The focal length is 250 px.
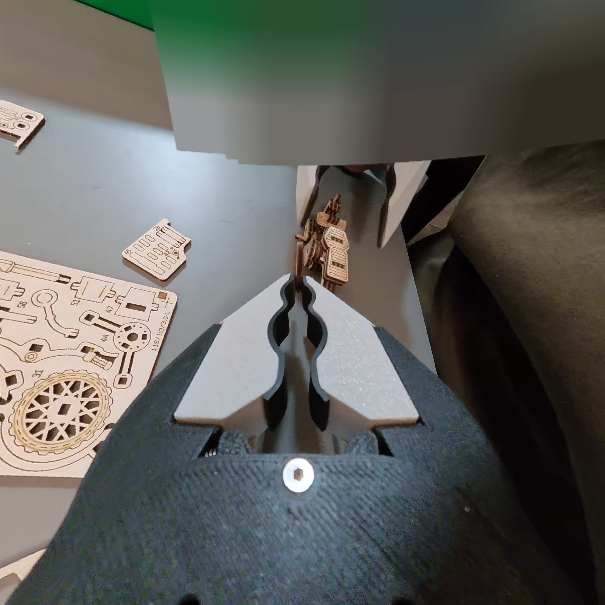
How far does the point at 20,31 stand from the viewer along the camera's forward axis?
181 millimetres

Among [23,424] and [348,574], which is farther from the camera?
[23,424]

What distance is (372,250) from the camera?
0.785 feet

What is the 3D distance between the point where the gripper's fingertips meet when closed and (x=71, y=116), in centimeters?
19.2

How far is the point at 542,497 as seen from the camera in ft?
0.509

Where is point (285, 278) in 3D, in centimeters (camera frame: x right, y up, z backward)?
(-0.8, 1.2, -12.7)

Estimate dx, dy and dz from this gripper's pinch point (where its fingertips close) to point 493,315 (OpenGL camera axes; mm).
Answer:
(153, -25, -51)

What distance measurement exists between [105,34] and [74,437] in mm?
308

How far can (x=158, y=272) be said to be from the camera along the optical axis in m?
0.150

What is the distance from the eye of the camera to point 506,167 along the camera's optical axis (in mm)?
205

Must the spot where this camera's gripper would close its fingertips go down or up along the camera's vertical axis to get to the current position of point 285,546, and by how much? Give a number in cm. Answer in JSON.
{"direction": "down", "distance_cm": 5.4}

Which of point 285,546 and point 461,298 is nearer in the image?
point 285,546

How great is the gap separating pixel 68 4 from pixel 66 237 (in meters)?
0.230

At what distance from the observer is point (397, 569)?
1.55 inches

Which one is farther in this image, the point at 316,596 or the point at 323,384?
the point at 323,384

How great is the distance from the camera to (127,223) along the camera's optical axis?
15.7 centimetres

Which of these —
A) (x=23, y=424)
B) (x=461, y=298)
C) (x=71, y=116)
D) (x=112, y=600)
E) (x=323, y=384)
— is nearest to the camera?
(x=112, y=600)

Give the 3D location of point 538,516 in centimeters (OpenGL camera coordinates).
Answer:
(14.4, -13.1, -15.5)

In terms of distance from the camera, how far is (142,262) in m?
0.149

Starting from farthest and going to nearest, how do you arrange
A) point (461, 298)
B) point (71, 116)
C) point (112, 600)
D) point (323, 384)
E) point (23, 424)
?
point (461, 298)
point (71, 116)
point (23, 424)
point (323, 384)
point (112, 600)

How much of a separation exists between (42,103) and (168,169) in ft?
0.268

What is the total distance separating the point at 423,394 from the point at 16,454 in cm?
15.3

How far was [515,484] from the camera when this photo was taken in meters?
0.164

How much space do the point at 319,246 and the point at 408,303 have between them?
0.356 ft

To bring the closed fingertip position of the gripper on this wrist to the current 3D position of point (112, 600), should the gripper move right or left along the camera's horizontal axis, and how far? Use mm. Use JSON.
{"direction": "left", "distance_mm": 27}

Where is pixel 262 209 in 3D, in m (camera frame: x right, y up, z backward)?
(-0.032, 0.076, -0.206)

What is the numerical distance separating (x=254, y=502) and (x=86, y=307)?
0.135 meters
